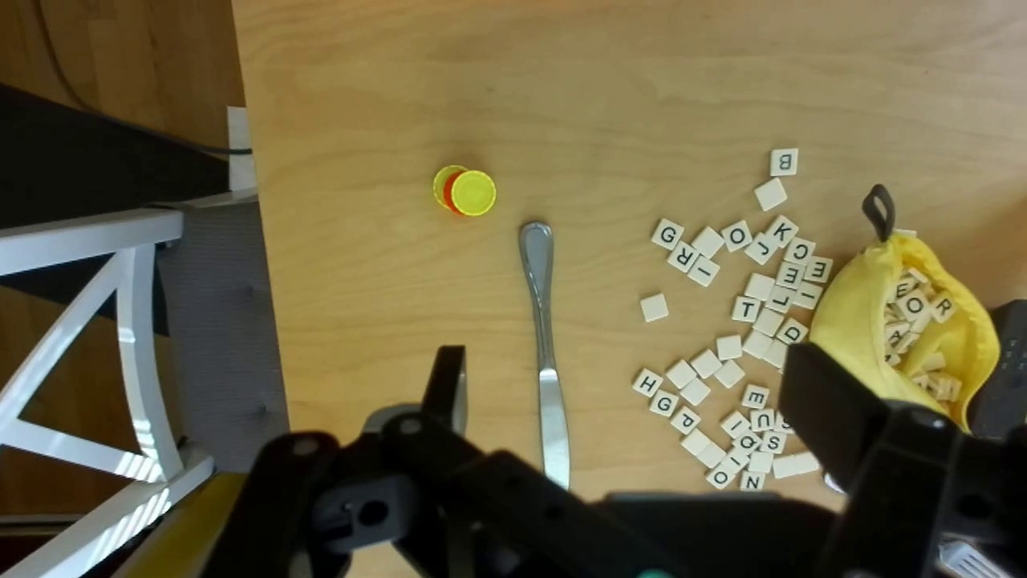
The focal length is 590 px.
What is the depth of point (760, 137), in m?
0.43
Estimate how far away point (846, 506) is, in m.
0.09
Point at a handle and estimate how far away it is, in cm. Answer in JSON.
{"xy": [536, 234], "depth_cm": 44.0}
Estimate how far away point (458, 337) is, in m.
0.47
